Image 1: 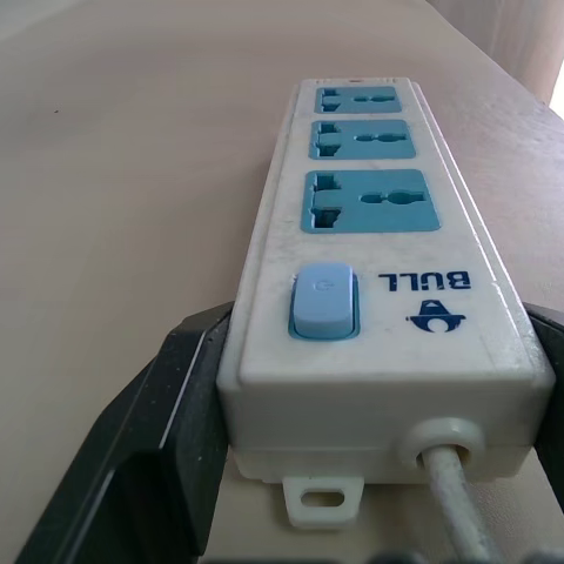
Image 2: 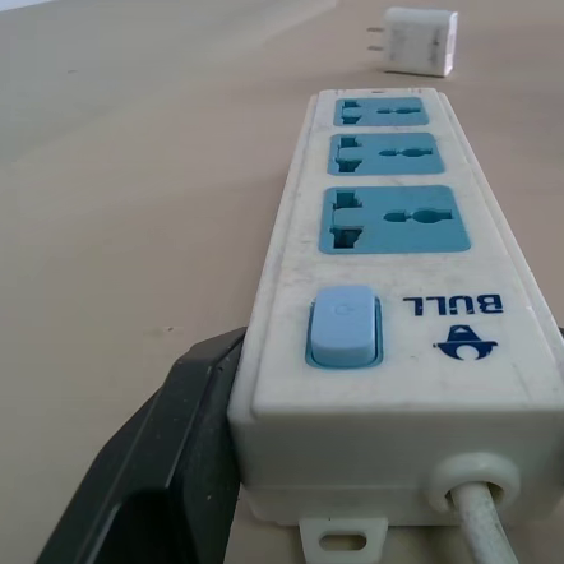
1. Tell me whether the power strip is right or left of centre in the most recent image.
right
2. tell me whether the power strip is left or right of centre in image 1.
right
